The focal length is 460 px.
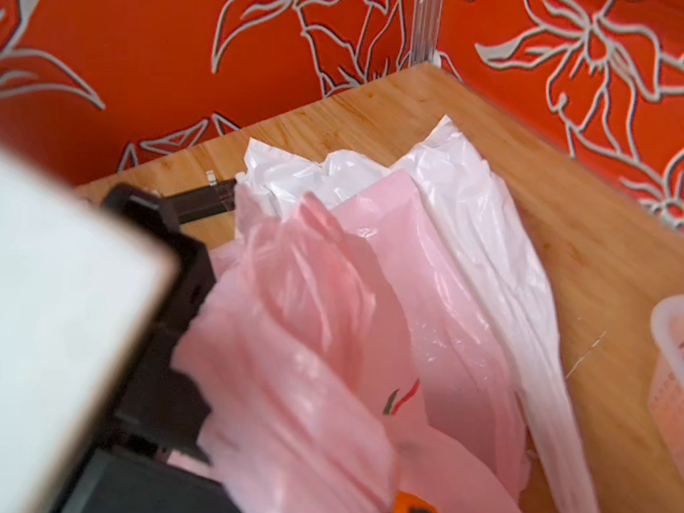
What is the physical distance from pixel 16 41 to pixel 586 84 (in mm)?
735

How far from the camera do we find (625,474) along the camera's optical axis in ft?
1.262

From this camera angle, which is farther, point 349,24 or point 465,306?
point 349,24

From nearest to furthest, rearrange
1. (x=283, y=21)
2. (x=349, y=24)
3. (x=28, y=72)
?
(x=28, y=72) → (x=283, y=21) → (x=349, y=24)

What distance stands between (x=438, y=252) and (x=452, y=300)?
50mm

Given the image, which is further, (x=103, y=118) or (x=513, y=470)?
(x=103, y=118)

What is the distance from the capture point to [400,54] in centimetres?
89.4

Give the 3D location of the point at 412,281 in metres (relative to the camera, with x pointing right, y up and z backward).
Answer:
(0.072, -0.024, -0.463)

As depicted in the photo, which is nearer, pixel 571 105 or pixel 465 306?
pixel 465 306

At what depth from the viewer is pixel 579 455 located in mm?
377

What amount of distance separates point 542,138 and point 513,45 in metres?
0.144

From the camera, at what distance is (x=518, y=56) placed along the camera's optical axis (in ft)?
2.395

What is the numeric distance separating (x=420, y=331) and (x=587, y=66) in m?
0.461

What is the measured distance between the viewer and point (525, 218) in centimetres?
59.3

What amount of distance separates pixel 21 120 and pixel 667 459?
0.802m

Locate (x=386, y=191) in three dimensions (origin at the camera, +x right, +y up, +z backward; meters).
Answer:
(0.051, 0.067, -0.518)

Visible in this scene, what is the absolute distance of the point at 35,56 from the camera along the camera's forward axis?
1.872 ft

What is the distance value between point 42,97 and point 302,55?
1.258 ft

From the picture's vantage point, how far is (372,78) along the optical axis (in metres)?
0.888

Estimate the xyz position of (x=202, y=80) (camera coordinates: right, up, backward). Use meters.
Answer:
(-0.209, 0.246, -0.702)

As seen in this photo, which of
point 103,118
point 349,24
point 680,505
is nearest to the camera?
point 680,505

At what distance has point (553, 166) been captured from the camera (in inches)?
26.12

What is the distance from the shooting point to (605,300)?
50.7 centimetres
